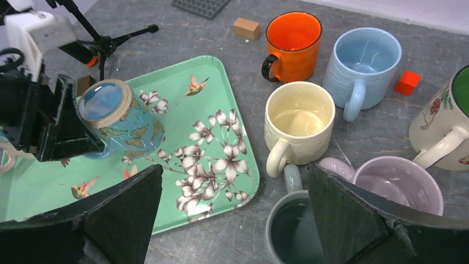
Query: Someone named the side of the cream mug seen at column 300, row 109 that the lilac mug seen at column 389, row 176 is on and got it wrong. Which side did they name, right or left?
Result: Left.
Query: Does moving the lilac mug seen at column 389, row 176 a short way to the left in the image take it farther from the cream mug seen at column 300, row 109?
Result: No.
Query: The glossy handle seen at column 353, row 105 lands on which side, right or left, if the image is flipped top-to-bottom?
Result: Right.
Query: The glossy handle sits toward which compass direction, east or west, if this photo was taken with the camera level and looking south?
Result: West.
